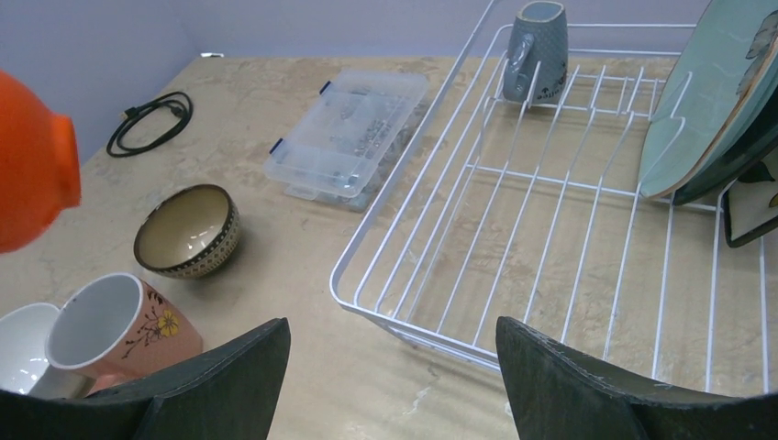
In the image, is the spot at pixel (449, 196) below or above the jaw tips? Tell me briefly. In the image, the spot at pixel (449, 196) is above the jaw tips.
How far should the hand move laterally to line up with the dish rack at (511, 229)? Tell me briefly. It's 11.8cm to the right.
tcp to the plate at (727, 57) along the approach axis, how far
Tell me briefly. Approx. 21.6cm.
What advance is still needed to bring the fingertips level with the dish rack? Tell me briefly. It's 20.1cm.
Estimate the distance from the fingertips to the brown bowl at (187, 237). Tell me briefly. approx 40.2cm
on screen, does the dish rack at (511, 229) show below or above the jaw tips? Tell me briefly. In the picture, the dish rack at (511, 229) is above the jaw tips.
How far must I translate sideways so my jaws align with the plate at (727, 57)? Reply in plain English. 25.5cm to the right to line up with the plate at (727, 57).
